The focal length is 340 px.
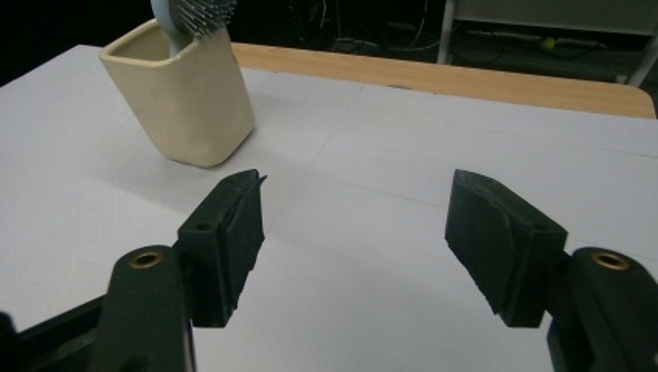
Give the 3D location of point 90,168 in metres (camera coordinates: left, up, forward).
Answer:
(0.239, 0.018, 0.337)

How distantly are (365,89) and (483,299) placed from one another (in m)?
0.254

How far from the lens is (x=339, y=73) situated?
0.445m

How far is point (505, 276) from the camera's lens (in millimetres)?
76

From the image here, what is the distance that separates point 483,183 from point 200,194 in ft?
0.830

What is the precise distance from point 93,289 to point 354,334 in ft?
0.620

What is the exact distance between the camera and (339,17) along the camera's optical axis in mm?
1815

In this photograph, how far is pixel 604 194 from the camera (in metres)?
0.245

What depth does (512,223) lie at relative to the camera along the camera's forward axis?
7.5 cm

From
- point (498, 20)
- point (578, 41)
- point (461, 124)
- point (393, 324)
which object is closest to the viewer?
point (393, 324)

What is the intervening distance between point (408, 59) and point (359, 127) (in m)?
1.486

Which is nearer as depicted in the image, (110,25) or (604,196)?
(604,196)

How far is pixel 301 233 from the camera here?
25.3 centimetres

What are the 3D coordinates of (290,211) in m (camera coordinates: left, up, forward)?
(0.030, -0.020, 0.269)

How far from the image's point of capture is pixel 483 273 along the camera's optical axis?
8.5 centimetres

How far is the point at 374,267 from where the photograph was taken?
0.227 m

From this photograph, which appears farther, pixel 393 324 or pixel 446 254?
pixel 446 254

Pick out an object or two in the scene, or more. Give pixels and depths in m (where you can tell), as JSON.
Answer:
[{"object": "brush bristles", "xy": [197, 14]}, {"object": "cup", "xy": [182, 99], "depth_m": 0.253}]
